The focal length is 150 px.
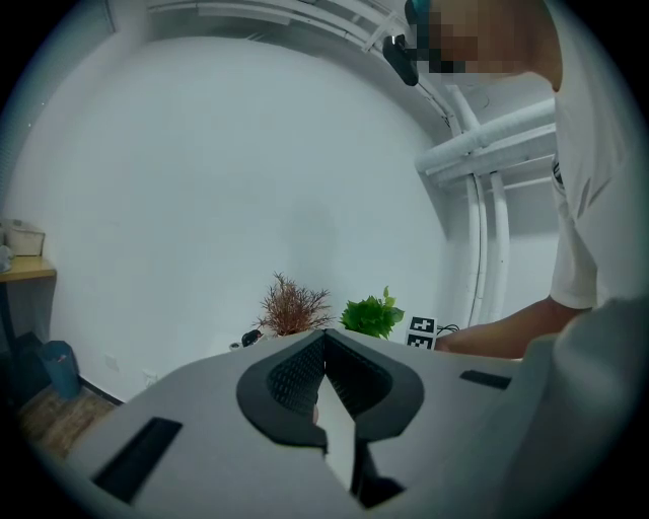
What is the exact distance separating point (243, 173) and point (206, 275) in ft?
1.374

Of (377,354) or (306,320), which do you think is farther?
(306,320)

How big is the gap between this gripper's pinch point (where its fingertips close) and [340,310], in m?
0.620

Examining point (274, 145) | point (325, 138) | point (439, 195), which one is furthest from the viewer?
point (439, 195)

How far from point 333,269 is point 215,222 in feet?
1.691

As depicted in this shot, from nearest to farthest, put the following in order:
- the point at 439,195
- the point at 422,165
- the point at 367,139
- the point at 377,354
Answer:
the point at 377,354 → the point at 367,139 → the point at 422,165 → the point at 439,195

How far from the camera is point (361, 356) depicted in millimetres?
71

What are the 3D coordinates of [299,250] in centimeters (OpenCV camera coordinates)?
(-9.9, -3.0, 62.1)

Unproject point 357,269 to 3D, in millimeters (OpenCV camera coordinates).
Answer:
(165, 54, 739)

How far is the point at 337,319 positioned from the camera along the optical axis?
0.688 meters

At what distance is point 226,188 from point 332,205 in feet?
1.482

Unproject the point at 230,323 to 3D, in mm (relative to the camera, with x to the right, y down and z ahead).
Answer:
(-356, 252, 508)

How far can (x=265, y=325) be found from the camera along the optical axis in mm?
456

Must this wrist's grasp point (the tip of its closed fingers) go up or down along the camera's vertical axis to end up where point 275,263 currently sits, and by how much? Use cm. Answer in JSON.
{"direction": "up", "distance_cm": 3.4}

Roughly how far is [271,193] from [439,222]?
1317 millimetres

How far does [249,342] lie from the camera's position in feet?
0.881

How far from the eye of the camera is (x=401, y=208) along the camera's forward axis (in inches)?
34.93

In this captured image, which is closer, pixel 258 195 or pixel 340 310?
pixel 258 195

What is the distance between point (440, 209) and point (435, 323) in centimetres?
130.0

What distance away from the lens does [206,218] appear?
1.570 ft

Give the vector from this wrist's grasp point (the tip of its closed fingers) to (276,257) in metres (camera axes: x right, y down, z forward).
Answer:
(-0.193, -0.054, 0.474)

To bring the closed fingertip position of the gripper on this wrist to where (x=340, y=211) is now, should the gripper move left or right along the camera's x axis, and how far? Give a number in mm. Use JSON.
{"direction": "right", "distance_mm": 69}

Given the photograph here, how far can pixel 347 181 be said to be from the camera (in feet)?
2.370

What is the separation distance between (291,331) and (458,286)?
1.477 metres

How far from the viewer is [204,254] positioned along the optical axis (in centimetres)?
47.7

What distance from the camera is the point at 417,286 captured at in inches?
37.54

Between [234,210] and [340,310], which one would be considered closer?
[234,210]
